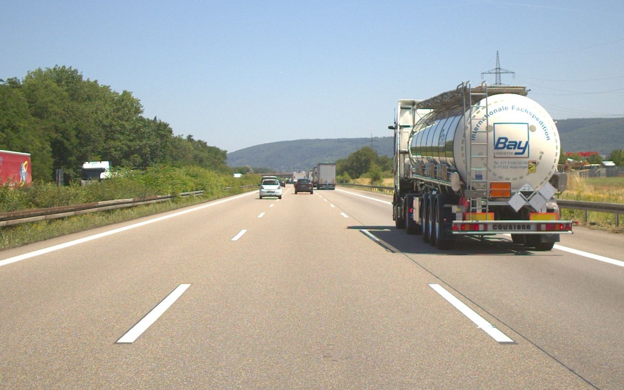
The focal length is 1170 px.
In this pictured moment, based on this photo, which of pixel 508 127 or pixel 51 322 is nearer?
pixel 51 322

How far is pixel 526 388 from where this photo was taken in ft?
27.9

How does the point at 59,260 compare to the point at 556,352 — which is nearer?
the point at 556,352

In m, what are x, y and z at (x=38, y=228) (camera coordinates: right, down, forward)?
(-6.50, 0.78, 27.77)

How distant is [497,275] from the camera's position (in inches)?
738

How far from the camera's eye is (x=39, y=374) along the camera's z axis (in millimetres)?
9155

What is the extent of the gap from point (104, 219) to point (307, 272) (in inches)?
704

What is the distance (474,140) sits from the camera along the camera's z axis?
22459 mm

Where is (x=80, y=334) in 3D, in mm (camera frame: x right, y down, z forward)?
(-2259, 1352, 11405)

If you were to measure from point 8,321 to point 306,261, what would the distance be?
9.30 meters

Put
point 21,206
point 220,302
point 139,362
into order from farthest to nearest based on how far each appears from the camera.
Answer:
point 21,206
point 220,302
point 139,362

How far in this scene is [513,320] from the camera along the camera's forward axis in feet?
41.2

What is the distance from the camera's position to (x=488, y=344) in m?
10.7

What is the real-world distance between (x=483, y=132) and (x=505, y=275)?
171 inches

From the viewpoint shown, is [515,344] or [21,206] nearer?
[515,344]

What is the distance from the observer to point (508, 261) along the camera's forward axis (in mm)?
21647

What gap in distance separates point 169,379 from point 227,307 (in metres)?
4.99

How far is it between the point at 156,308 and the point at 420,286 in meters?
4.40

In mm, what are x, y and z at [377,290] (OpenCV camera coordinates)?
(903, 1298, 16005)

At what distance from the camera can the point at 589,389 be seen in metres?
8.48

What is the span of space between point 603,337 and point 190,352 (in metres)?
4.02

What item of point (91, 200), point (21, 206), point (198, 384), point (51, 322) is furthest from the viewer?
point (91, 200)

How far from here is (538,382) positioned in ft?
28.9
